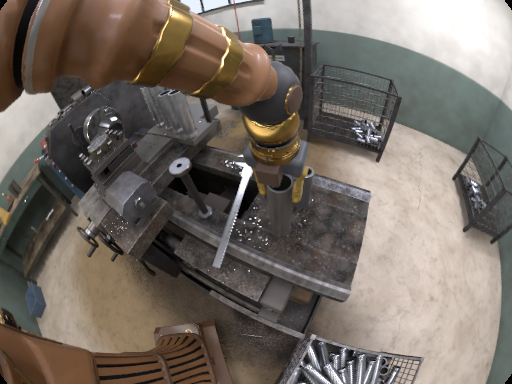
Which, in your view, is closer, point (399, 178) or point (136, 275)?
point (136, 275)

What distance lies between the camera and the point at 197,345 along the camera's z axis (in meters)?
0.756

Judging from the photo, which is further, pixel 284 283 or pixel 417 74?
pixel 417 74

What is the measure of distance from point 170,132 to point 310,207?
22.52 inches

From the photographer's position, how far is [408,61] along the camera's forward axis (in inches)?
58.72

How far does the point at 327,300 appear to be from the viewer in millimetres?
1061

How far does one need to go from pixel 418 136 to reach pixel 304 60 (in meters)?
2.027

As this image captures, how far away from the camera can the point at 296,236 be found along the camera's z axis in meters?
0.474

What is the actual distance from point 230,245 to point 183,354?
0.720 m

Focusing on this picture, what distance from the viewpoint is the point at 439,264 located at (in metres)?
0.986

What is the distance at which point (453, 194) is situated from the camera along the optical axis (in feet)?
4.429

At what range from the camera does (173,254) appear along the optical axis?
934mm

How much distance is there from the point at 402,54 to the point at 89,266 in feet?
14.785

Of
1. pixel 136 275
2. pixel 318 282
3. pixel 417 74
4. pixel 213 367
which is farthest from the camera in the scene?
pixel 417 74

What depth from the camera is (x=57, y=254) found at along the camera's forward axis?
1.429 m

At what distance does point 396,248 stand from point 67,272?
11.096 feet

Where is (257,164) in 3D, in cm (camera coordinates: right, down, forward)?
(0.2, -3.6, 24.8)

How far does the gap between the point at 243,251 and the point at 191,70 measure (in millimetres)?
423

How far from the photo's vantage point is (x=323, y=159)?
188.1 centimetres

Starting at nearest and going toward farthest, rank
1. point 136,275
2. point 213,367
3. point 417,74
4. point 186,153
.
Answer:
point 186,153, point 213,367, point 136,275, point 417,74

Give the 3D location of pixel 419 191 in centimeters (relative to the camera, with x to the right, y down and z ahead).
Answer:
(171.5, -0.5, 146.5)

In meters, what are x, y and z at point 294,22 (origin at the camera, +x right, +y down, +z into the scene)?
(0.544, -2.395, 1.877)

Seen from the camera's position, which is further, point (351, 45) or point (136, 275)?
point (351, 45)
